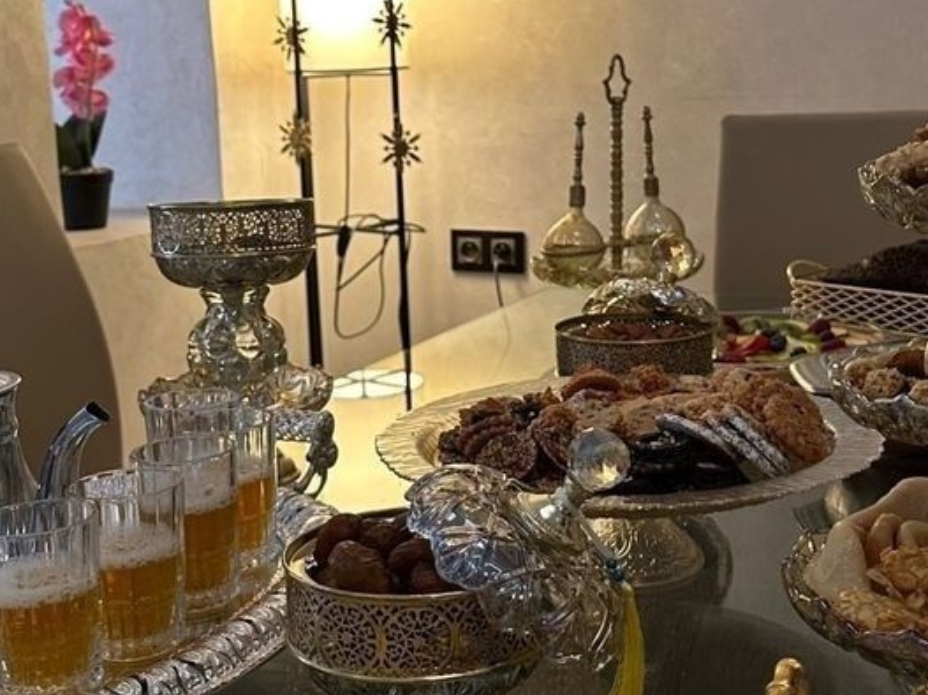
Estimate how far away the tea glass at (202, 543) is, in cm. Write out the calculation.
Opposite edges: (182, 430), (230, 614)
Real size ≈ 13.1 cm
Size in the image = sqrt((230 - 182)^2 + (614 - 430)^2) = 190 px
Focal length ≈ 1600 px
Distance from the camera = focal length * real size / size in the image = 1600 * 13.1 / 190 = 110.3 cm
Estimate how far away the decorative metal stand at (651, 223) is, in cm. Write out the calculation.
Opposite edges: (617, 53), (617, 282)
Real size ≈ 32.0 cm
Size in the image = 282 - 53 = 229 px
Distance from the camera = focal length * real size / size in the image = 1600 * 32.0 / 229 = 223.6 cm
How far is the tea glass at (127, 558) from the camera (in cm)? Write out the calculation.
Opposite edges: (131, 467), (154, 664)
Real size ≈ 12.6 cm
Size in the image = sqrt((154 - 131)^2 + (664 - 467)^2) = 198 px
Distance from the camera = focal length * real size / size in the image = 1600 * 12.6 / 198 = 101.8 cm
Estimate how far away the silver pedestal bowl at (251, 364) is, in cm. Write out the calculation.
Opposite edges: (299, 200), (306, 492)
Real size ≈ 27.9 cm
Size in the image = sqrt((306 - 299)^2 + (492 - 200)^2) = 292 px
Distance from the camera = focal length * real size / size in the image = 1600 * 27.9 / 292 = 152.9 cm
